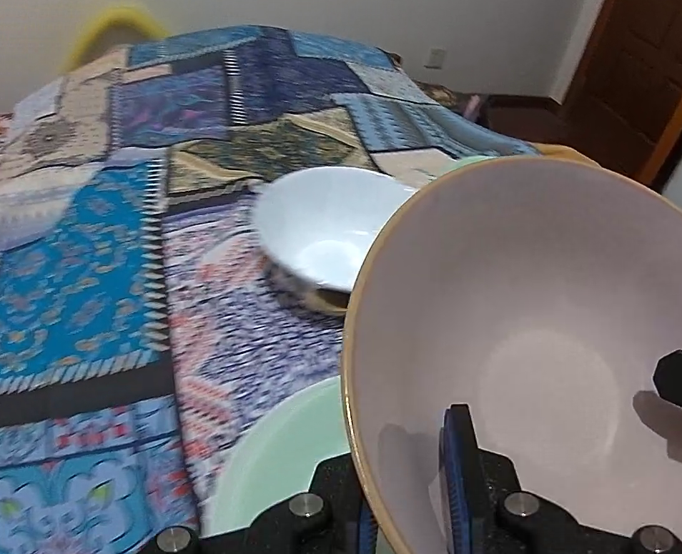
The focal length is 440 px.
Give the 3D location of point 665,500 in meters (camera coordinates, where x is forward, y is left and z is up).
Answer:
(0.105, -0.108, -0.076)

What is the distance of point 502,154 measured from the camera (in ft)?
1.527

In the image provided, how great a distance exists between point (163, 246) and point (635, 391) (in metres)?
0.346

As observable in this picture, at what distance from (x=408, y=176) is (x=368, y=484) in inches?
15.57

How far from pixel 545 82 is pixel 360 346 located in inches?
98.63

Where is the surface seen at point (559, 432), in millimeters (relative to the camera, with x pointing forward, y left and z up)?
(127, -72, -52)

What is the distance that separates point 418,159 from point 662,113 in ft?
5.792

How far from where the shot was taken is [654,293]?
0.135 metres

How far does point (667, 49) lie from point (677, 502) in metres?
2.146

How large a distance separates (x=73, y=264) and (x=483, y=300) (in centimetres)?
34.3

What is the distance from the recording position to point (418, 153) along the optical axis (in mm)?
529

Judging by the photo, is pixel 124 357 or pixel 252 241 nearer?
pixel 124 357

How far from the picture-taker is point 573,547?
0.177 feet

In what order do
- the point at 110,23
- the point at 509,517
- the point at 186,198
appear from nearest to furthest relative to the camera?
the point at 509,517 < the point at 186,198 < the point at 110,23

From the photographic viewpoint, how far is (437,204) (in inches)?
4.70

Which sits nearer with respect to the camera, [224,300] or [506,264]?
[506,264]

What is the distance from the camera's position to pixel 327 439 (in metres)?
0.220

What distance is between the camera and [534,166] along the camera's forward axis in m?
0.131

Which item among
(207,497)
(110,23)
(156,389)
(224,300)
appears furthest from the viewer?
(110,23)

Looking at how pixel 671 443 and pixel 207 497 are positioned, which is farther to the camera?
pixel 207 497

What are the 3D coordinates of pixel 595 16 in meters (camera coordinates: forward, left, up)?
(1.685, -1.217, 1.385)

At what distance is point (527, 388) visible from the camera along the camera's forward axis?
5.26 inches

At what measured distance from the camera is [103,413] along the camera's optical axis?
0.812ft
